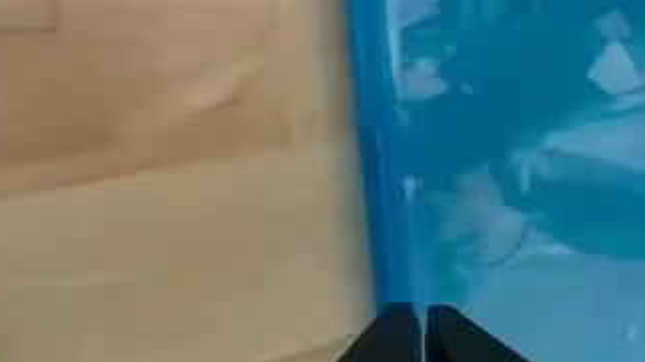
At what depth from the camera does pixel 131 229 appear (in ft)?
0.388

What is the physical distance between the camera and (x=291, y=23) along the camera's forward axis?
0.396 feet

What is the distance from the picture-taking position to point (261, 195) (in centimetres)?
12.6

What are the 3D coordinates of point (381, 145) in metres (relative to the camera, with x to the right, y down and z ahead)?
(0.012, -0.007, 0.130)

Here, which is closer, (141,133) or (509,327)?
(141,133)

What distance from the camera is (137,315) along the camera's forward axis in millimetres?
122

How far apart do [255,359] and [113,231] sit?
0.039 meters

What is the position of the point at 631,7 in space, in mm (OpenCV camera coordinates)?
(70, -39, 144)

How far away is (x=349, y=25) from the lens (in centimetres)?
12.4

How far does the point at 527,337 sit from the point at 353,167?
2.50 inches

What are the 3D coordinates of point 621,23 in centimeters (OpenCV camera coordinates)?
(6.8, -3.6, 14.4)

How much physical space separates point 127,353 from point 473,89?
0.283 ft

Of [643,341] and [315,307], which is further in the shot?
[643,341]

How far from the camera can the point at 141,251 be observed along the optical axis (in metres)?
0.120

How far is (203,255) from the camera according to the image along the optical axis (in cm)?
12.4

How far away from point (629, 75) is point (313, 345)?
3.75 inches

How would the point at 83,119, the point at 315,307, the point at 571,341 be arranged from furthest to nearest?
1. the point at 571,341
2. the point at 315,307
3. the point at 83,119

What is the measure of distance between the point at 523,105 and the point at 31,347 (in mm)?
108

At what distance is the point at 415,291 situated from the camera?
0.454ft

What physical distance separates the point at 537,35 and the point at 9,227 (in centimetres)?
10.8

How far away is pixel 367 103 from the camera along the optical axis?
12.8 cm

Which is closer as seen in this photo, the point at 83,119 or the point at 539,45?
the point at 83,119

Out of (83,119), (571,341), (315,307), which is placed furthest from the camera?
(571,341)
